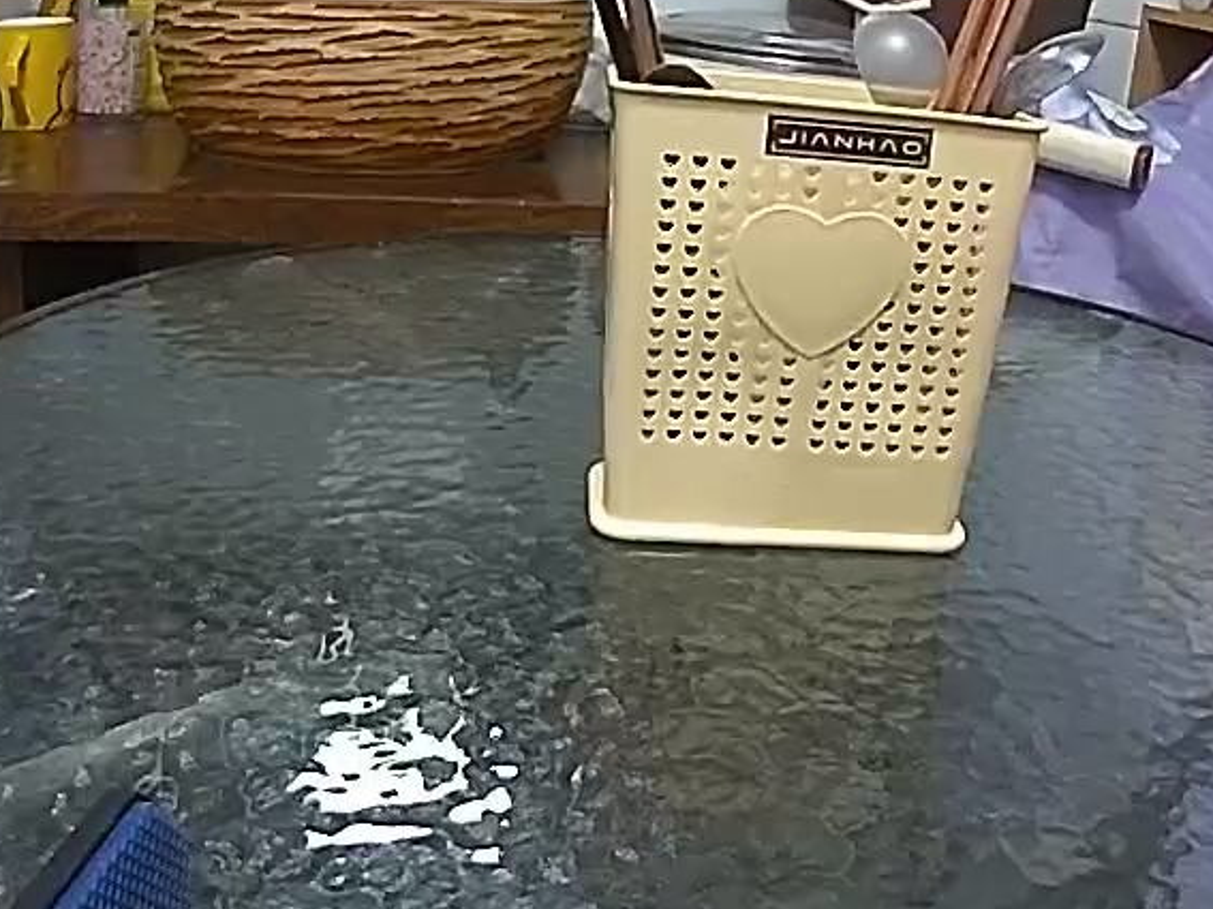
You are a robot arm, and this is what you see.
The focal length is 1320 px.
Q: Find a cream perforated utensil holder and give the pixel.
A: 805,328
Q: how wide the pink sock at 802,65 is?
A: I don't see the pink sock anywhere in the frame.
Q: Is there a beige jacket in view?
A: No
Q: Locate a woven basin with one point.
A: 377,69
